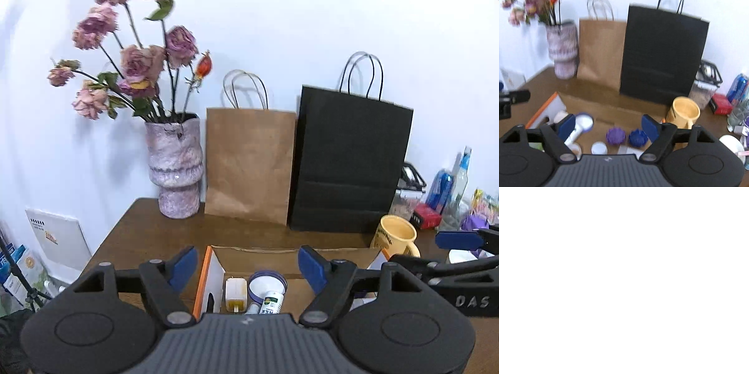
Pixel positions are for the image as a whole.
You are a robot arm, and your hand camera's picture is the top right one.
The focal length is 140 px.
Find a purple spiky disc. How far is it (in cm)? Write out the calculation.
Location: (615, 136)
Endpoints: (605, 136), (625, 136)
Size in pixels = 625 - 605 = 20 px
True size ≈ 5.4 cm
Distance = focal length × true size / size in pixels = 140 × 5.4 / 20 = 37.8 cm
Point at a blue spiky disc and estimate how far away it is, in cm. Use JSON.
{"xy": [638, 138], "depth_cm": 35.6}
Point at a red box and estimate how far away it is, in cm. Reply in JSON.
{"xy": [721, 104], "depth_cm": 42.6}
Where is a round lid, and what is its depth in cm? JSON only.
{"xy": [583, 122], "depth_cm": 40.9}
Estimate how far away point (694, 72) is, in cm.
39.1
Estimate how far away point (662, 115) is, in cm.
45.1
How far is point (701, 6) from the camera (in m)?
0.357
